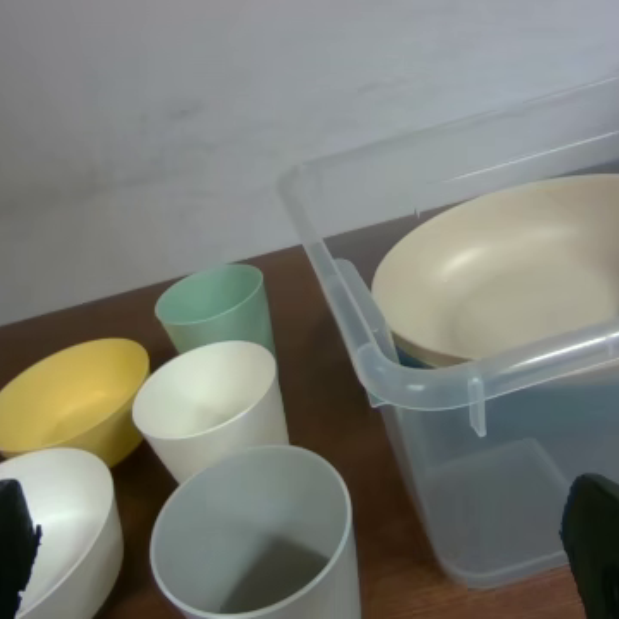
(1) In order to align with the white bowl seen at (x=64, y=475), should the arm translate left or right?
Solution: left
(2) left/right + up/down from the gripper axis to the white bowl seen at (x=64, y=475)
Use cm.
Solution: left by 14.1 cm, down by 15.8 cm
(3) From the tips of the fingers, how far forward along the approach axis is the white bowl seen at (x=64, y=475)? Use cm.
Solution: around 17.9 cm
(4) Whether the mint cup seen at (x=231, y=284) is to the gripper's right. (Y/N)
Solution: N
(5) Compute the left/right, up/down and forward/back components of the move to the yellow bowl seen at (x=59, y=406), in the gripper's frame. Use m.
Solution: left by 0.190 m, down by 0.183 m, forward by 0.282 m
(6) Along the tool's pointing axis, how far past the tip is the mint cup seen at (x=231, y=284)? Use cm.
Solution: around 29.5 cm
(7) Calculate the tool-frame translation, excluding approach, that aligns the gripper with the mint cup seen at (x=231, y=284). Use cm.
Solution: left by 5.2 cm, down by 8.6 cm
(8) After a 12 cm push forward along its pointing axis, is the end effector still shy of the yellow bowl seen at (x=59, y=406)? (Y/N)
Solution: Y
